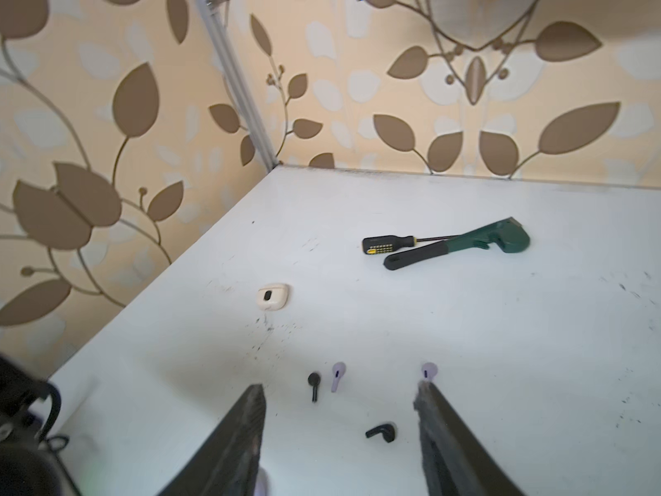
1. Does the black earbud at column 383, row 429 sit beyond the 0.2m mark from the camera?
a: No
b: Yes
b
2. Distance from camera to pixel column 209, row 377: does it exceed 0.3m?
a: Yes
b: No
a
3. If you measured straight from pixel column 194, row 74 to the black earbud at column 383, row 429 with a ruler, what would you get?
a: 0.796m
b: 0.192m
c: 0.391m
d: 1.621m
a
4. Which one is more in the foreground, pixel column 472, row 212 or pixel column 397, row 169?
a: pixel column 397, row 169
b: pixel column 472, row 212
b
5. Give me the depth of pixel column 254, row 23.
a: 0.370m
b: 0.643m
b
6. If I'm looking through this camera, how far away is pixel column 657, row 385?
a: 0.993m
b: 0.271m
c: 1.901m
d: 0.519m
b
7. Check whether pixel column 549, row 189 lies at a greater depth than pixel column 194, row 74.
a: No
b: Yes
a
